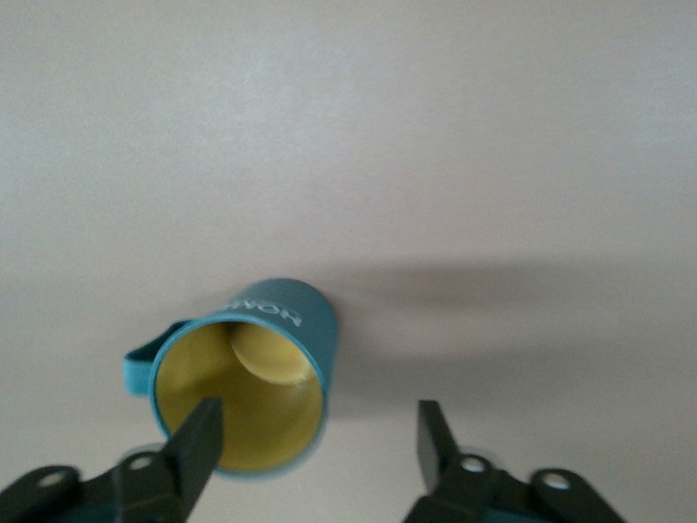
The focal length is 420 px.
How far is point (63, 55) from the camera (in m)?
0.279
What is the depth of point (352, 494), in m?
0.323
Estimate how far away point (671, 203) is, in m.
0.274
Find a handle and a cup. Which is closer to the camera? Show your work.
Handle: at (138, 360), depth ≈ 25.0 cm
Cup: at (259, 354), depth ≈ 29.2 cm
Depths: 25.0 < 29.2
Answer: handle
